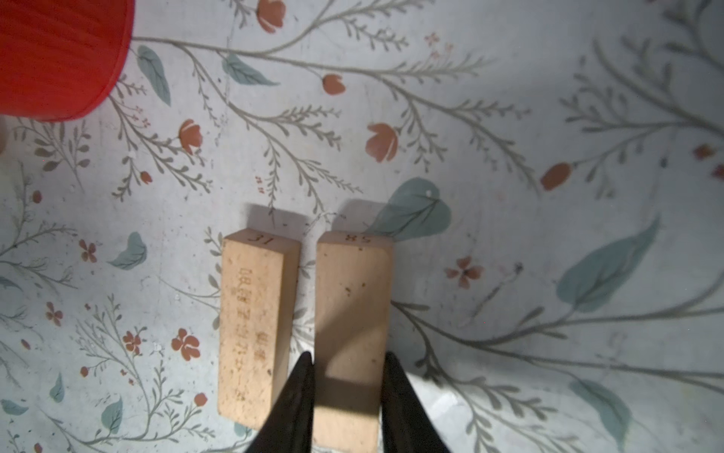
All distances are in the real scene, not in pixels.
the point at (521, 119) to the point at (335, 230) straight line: 0.067m
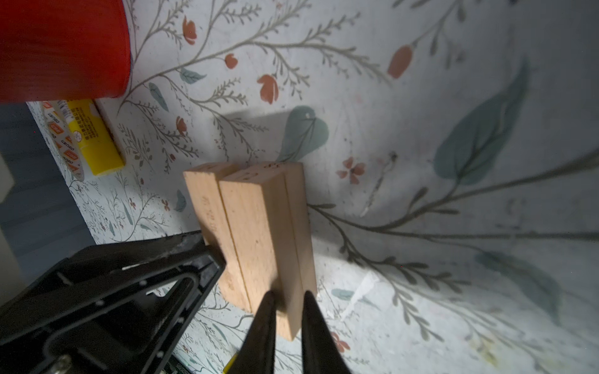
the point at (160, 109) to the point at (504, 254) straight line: 0.191m
